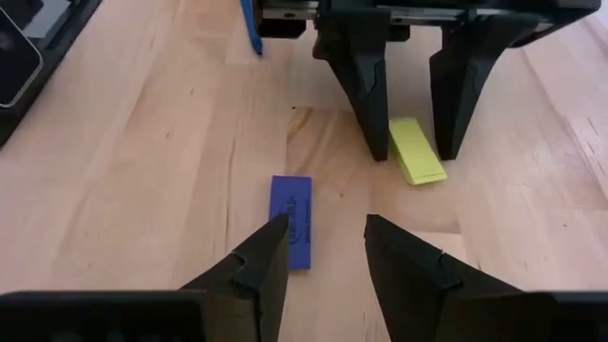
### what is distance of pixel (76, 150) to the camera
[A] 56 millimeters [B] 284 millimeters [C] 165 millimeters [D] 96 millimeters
C

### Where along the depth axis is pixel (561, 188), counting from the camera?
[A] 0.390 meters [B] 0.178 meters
B

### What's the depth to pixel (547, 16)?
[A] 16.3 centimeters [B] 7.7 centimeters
A

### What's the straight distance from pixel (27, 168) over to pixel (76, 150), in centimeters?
2.3 centimeters

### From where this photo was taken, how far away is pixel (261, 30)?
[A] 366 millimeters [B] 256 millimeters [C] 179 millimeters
C

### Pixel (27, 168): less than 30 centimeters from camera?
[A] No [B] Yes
B

